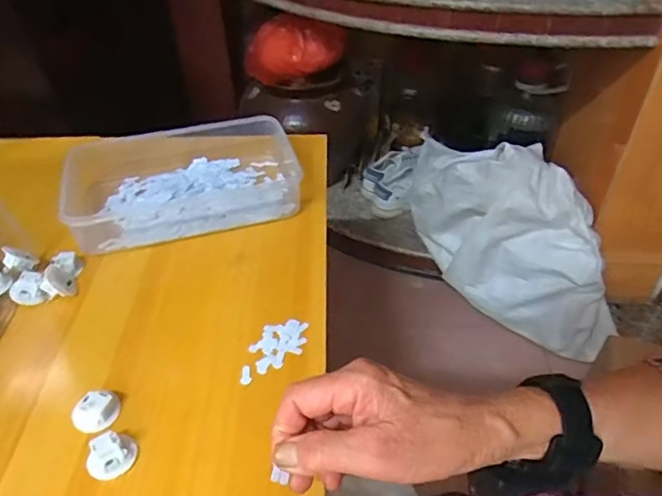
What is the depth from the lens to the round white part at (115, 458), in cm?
37.0
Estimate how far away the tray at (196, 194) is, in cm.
59.4
